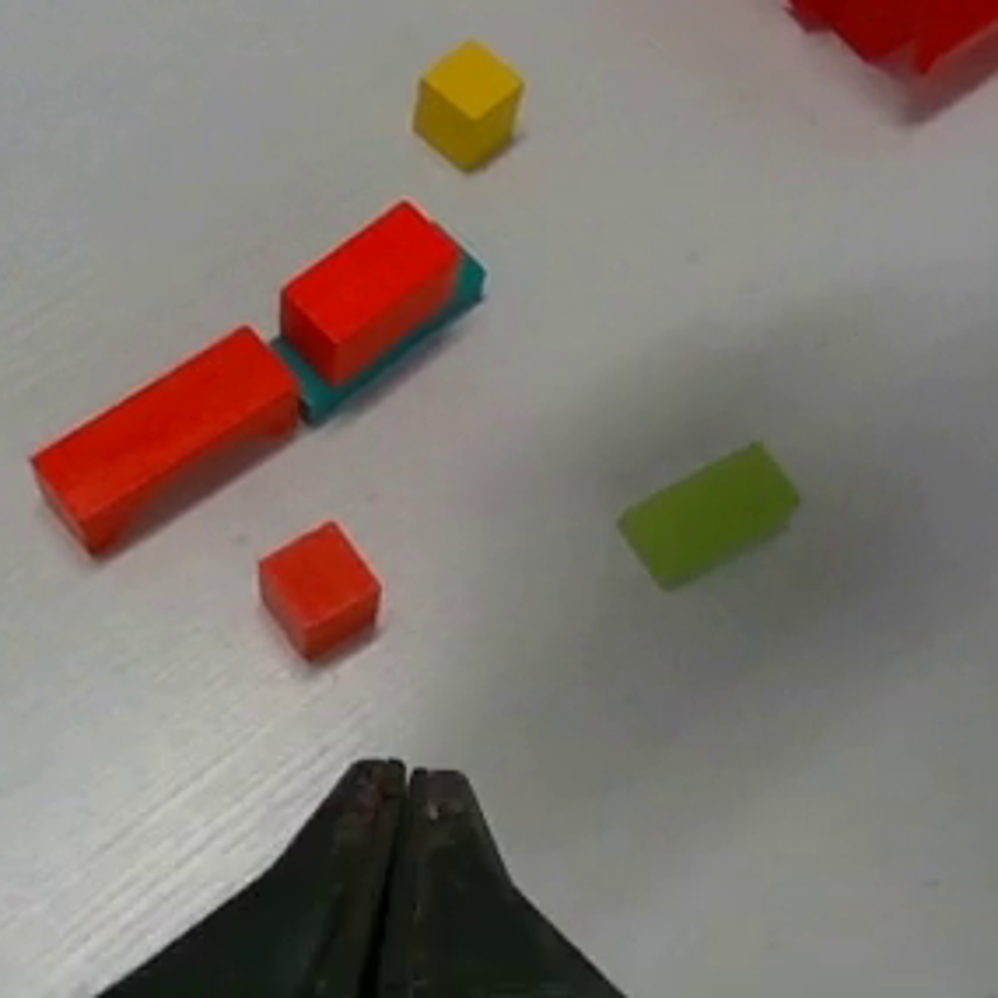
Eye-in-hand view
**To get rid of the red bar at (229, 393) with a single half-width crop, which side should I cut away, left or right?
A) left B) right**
A)

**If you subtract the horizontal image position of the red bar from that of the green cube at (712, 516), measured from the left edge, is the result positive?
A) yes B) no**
A)

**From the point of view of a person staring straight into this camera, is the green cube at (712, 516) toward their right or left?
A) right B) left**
B)

